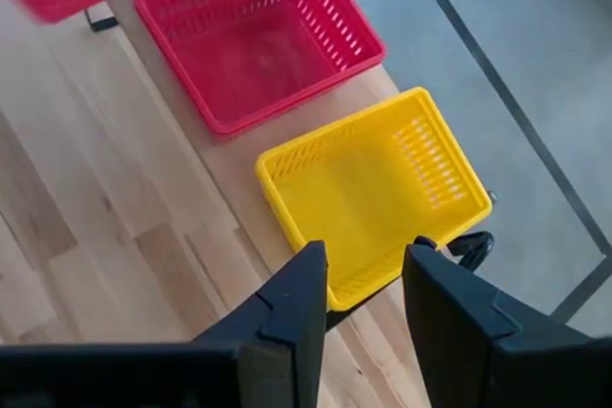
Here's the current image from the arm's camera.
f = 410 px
(1) On the wrist camera, does the arm need to shift up or down to be pointed dead at the red basket @ (265, 37)? Reply in plain English.
Solution: Shift up, then it points at the red basket @ (265, 37).
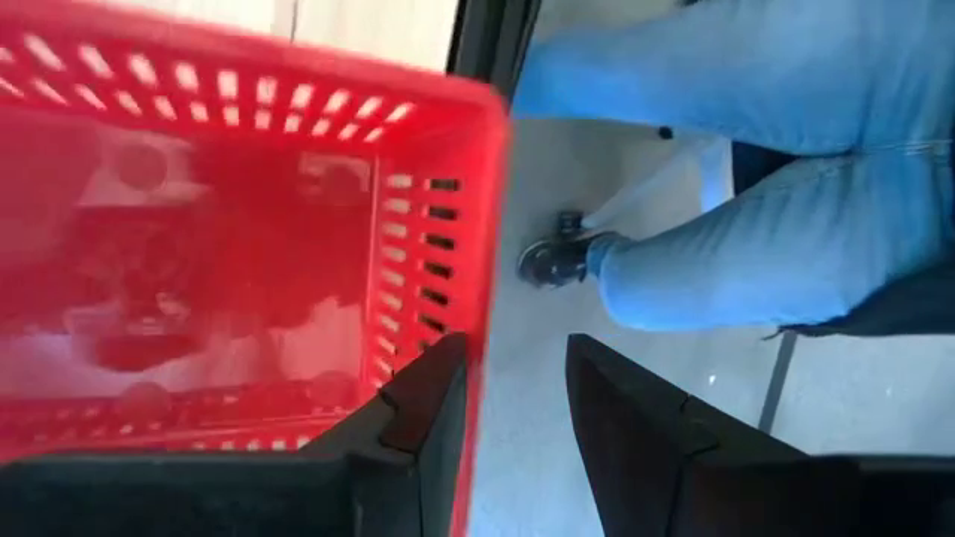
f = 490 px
(2) On the wrist camera, does the arm need to shift up or down to be pointed dead at the red basket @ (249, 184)? Reply in plain English.
Solution: Shift up, then it points at the red basket.
